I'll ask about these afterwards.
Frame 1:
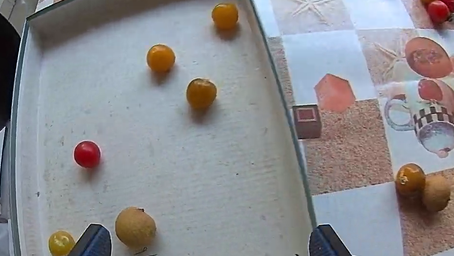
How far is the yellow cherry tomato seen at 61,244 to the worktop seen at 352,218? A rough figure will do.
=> 209 millimeters
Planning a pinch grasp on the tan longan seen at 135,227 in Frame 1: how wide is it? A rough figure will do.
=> I'd say 28 millimeters.
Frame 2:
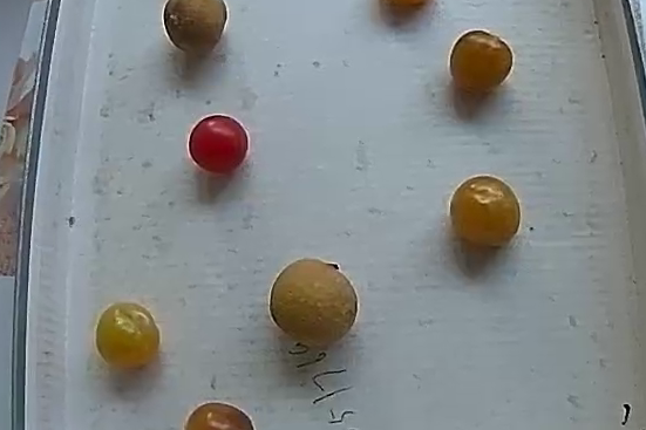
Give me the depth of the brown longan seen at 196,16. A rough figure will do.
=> 246 millimeters or so.
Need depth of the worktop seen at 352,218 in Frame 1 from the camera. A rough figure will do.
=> The worktop seen at 352,218 in Frame 1 sits about 187 millimeters away.
